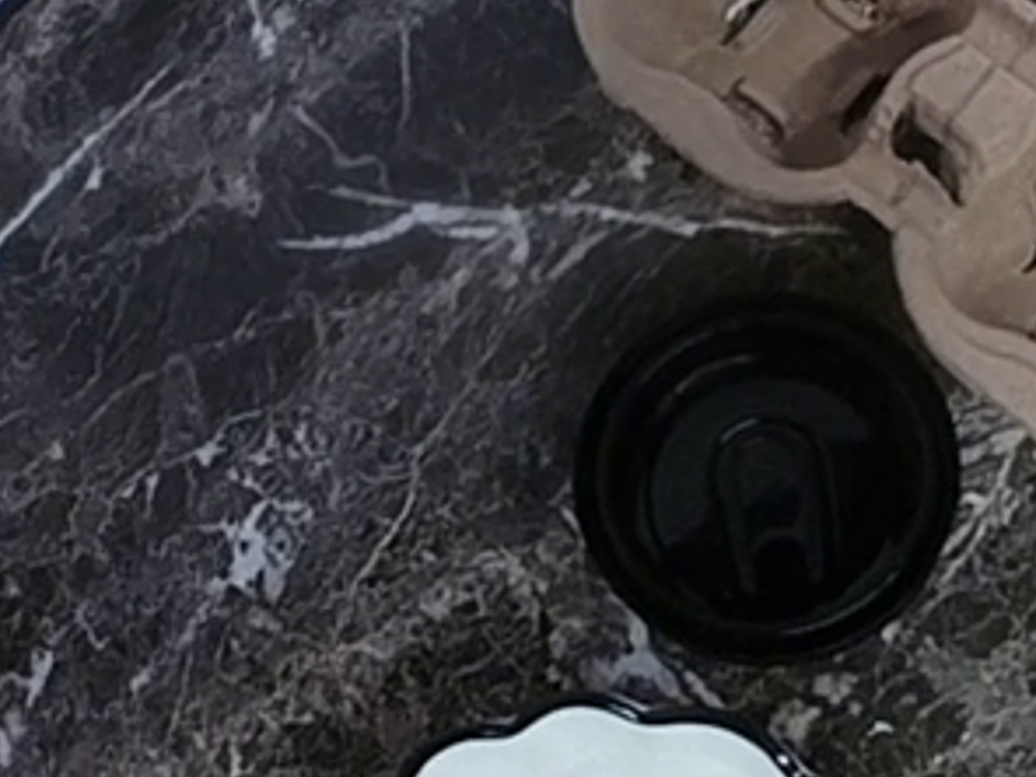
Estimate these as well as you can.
Q: To push the cardboard cup carrier toward the black lid, which side of the cardboard cup carrier does my hand go on, left or right, from the camera's view?
A: right
Q: In a mirror-image copy of this photo, is the cardboard cup carrier to the right or left of the black lid?
A: left
Q: Turn the image upside down: which of the cardboard cup carrier or the black lid would now appear higher?
A: the black lid
